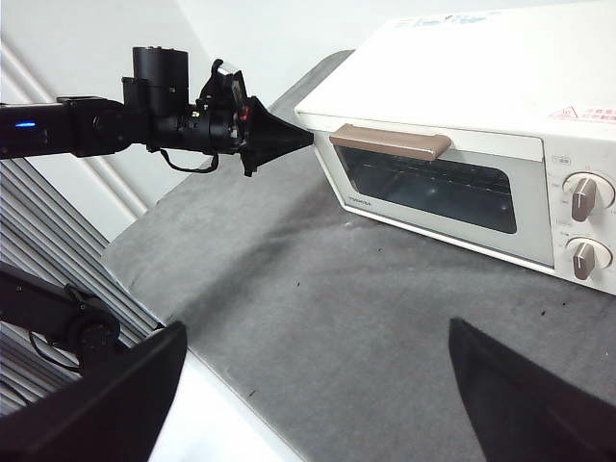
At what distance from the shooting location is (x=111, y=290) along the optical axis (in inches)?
63.48

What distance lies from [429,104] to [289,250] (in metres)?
0.329

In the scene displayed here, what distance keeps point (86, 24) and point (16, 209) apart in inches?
23.99

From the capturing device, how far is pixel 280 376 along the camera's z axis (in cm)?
51.3

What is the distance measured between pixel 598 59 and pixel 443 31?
0.634 ft

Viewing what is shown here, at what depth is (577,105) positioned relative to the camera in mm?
333

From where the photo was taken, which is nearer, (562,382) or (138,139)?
(562,382)

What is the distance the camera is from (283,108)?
1.035m

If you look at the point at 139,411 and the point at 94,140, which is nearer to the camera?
the point at 139,411

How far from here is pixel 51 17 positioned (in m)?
1.279

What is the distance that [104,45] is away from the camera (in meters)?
1.392

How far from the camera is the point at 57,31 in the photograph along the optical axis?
1300mm

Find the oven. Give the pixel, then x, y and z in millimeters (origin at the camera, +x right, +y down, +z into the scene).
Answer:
[462,144], at (131, -76, 388)

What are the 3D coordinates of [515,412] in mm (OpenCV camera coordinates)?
(40, 37, 88)

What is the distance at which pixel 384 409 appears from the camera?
439 millimetres

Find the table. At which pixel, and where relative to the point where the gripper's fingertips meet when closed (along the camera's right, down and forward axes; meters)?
(309, 290), offset (-0.010, 0.053, 0.467)

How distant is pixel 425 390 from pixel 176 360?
1.229ft

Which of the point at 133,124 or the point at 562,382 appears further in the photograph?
the point at 133,124

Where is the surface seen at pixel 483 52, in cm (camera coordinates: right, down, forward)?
(17.0, -17.9, 44.1)
